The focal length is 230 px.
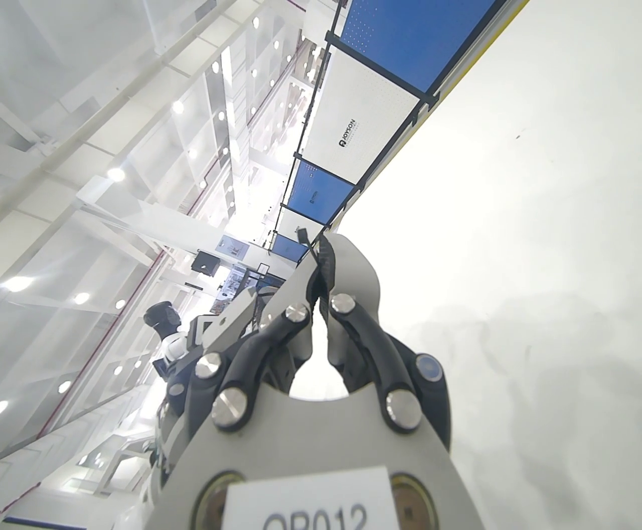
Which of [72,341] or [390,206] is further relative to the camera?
[72,341]

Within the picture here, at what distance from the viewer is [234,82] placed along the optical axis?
4094 millimetres

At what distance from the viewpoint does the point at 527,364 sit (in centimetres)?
12.4

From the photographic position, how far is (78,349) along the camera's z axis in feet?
11.946

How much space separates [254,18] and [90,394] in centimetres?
735.6

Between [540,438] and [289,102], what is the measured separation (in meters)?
6.392

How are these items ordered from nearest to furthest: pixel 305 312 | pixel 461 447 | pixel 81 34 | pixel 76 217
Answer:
pixel 305 312 → pixel 461 447 → pixel 81 34 → pixel 76 217

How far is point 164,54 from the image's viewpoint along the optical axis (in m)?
3.216

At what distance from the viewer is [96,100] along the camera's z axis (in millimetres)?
2790

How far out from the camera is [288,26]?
16.283 feet

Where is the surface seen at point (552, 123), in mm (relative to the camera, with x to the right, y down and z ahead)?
(164, -95, 170)

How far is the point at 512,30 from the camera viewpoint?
273 mm

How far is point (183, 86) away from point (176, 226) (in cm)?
205.0

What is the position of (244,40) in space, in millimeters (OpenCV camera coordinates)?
(-1646, -3709, 3971)

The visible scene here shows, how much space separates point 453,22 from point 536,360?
1.818m

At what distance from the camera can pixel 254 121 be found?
16.370 feet

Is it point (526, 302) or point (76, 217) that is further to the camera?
point (76, 217)
